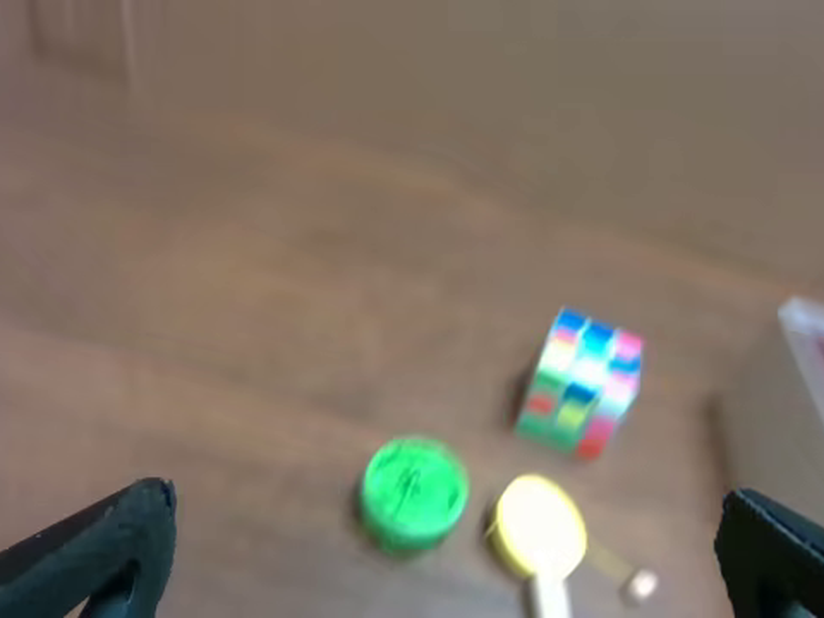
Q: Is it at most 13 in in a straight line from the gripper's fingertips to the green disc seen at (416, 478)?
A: Yes.
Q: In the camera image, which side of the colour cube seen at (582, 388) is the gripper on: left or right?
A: left
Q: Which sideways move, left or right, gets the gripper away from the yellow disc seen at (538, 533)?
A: left
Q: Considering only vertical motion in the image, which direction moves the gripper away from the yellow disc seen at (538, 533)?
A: up
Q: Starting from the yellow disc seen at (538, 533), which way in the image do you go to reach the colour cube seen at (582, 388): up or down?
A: up
